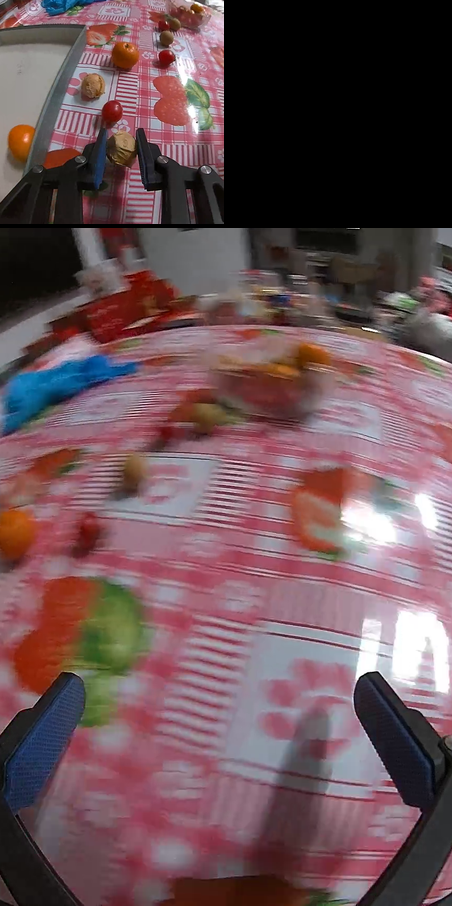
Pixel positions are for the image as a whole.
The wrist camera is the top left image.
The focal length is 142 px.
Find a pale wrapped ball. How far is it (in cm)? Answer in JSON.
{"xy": [93, 85], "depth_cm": 14.8}
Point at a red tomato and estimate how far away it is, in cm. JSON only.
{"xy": [112, 110], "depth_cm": 13.5}
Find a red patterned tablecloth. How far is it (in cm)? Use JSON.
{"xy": [201, 68], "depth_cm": 21.1}
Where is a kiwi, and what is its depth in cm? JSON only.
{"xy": [166, 38], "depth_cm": 22.1}
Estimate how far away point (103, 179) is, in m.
0.11
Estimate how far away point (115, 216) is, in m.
0.09
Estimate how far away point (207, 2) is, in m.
1.22
